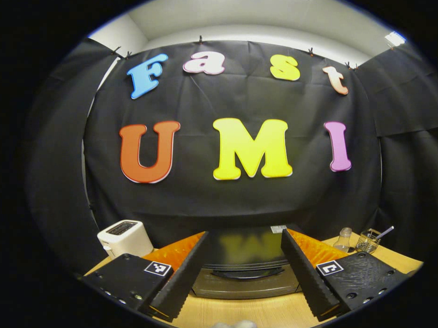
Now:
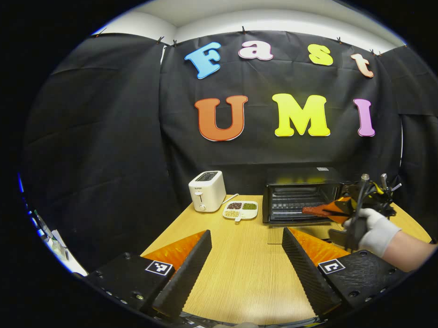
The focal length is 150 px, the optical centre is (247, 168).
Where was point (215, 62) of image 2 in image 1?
[155, 78]
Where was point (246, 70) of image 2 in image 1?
[186, 88]
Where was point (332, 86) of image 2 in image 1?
[297, 107]
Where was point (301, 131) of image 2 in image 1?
[251, 172]
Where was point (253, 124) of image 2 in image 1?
[184, 162]
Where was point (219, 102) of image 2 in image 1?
[146, 130]
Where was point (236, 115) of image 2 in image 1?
[163, 149]
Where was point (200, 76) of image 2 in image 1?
[133, 95]
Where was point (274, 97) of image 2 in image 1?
[215, 123]
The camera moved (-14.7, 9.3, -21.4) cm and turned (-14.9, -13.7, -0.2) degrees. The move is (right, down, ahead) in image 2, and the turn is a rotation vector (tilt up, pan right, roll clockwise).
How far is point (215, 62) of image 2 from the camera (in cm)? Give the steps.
Match in image 1: (155, 78)
Lens distortion: too large to triangulate
Estimated depth ≈ 69.2 cm
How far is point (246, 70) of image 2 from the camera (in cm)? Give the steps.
Match in image 1: (186, 88)
Lens distortion: too large to triangulate
Estimated depth ≈ 71.3 cm
